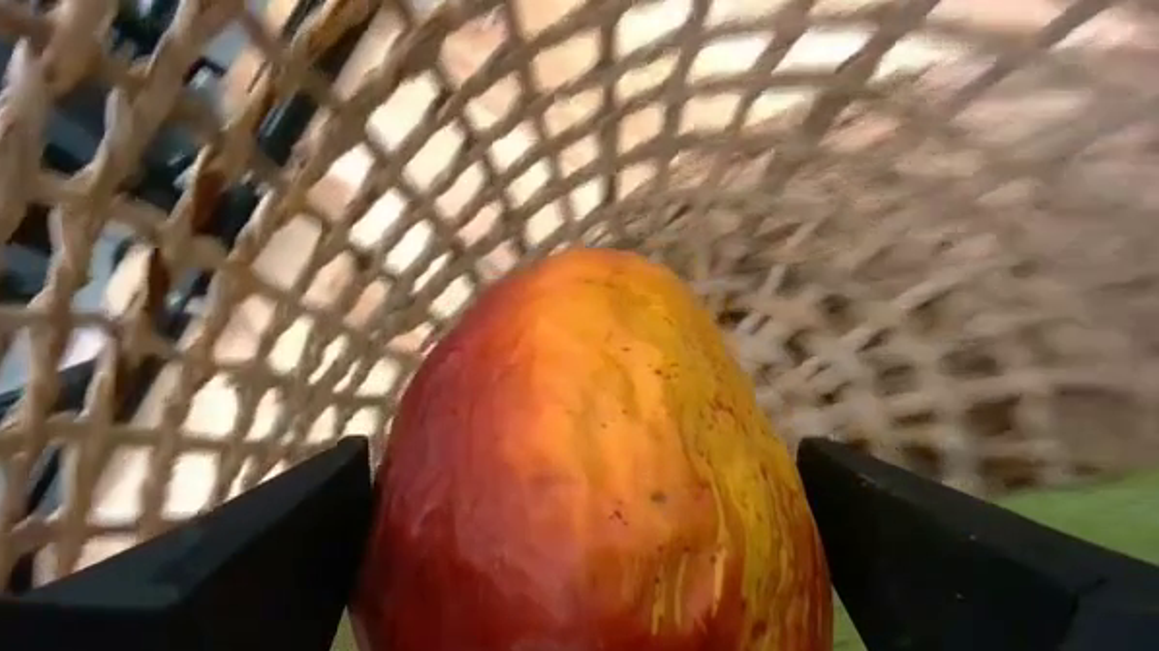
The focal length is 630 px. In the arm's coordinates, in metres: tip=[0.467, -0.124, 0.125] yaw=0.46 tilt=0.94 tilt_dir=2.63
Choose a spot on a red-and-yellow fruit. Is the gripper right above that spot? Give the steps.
Red-and-yellow fruit: at (595, 483)
Where the gripper would land: (594, 462)
Error right in the image ≈ 0.018 m
Error up in the image ≈ -0.009 m
Image right, in the arm's axes = (cos(yaw), sin(yaw)) = (cos(0.46), sin(0.46)) = (0.896, 0.444)
Image up, in the arm's axes = (-sin(yaw), cos(yaw)) = (-0.444, 0.896)
Move = error right * image right + error up * image up = 0.018 * (0.896, 0.444) + (-0.009) * (-0.444, 0.896) = (0.020, 0.000) m
New position = tip + move = (0.467, -0.124) + (0.020, 0.000) = (0.487, -0.124) m
Length of the move = sqrt(0.020^2 + 0.000^2) = 0.02000 m
Lined up (within 0.02 m)? 0.02000 >= 0.02, so no
